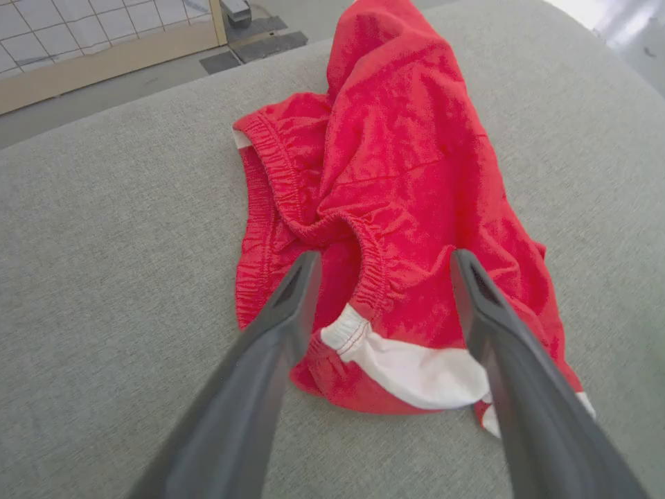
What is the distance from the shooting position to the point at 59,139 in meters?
0.24

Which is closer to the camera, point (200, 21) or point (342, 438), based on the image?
point (342, 438)

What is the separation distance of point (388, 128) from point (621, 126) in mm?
292

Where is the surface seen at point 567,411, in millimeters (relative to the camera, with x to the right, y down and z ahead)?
(45, 31, 60)

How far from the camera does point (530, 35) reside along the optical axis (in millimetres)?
373

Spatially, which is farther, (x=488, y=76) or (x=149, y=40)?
(x=149, y=40)

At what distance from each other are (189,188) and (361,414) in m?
0.18

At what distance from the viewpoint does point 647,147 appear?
1.051 ft

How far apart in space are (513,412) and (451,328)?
0.408 ft

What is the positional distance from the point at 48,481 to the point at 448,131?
11.72 inches

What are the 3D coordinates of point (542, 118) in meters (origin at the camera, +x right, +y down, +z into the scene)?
(0.205, -0.130, 0.307)

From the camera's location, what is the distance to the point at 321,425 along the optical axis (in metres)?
0.19

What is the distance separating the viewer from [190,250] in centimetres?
21.5

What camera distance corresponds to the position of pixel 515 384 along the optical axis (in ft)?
0.23

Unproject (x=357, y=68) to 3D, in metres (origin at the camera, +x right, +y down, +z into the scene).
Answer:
(0.017, -0.129, 0.236)

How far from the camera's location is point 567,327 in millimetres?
227

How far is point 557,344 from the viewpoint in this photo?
201 millimetres

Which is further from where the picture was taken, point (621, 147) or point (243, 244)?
point (621, 147)

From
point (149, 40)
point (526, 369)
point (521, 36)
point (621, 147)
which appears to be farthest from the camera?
point (149, 40)

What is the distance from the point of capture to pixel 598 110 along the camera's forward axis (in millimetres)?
331

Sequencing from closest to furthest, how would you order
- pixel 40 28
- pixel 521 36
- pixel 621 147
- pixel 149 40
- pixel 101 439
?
pixel 101 439 → pixel 621 147 → pixel 521 36 → pixel 40 28 → pixel 149 40

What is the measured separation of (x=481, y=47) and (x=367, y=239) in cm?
30.1

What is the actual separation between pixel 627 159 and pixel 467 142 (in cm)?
21.7
